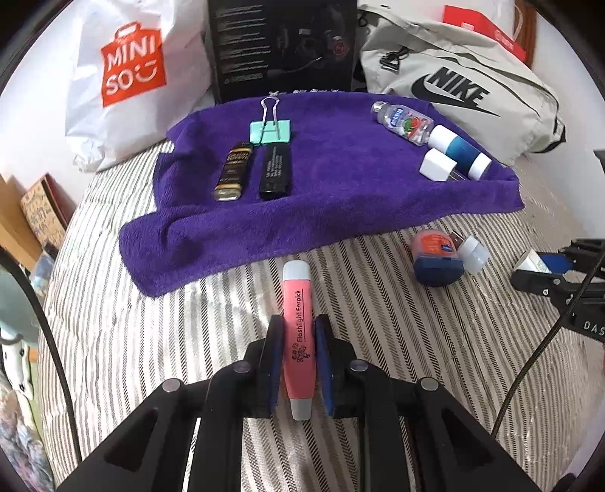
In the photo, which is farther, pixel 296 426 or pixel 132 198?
pixel 132 198

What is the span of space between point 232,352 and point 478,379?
15.5 cm

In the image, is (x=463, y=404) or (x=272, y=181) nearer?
(x=463, y=404)

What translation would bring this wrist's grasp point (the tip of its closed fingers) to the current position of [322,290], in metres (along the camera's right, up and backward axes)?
(0.015, 0.018, -0.009)

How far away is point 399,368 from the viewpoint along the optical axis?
11.2 cm

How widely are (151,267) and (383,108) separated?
29.9 centimetres

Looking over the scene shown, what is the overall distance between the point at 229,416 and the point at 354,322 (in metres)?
0.09

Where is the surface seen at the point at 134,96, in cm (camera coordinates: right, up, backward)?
(-19.4, 19.5, -16.6)

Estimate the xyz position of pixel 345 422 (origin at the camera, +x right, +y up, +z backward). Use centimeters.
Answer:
(2.4, -8.2, -9.8)

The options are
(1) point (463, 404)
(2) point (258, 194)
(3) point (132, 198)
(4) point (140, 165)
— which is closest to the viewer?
(1) point (463, 404)

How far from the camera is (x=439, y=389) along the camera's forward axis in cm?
5.8

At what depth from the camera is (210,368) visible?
0.374 ft

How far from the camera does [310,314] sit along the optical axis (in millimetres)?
119

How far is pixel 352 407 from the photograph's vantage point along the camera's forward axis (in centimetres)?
6.3

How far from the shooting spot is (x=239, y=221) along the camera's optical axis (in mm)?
124

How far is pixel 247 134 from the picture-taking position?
0.755 feet

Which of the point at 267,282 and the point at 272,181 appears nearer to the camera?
the point at 267,282

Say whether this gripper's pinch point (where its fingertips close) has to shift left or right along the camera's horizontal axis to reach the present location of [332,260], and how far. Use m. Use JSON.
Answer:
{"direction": "right", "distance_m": 0.022}

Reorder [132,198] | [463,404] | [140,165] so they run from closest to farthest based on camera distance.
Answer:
[463,404]
[132,198]
[140,165]

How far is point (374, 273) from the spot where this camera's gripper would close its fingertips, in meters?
0.06

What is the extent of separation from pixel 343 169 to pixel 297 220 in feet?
0.31

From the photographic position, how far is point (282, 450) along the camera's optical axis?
0.295 ft

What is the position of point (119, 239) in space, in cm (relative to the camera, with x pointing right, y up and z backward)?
(-10.9, 1.4, -11.0)

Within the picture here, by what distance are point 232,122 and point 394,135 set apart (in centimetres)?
19.8

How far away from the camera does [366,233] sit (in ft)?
0.51

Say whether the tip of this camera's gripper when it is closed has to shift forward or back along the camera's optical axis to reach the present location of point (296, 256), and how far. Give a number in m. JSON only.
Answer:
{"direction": "forward", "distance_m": 0.022}

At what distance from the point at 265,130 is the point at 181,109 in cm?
13.8
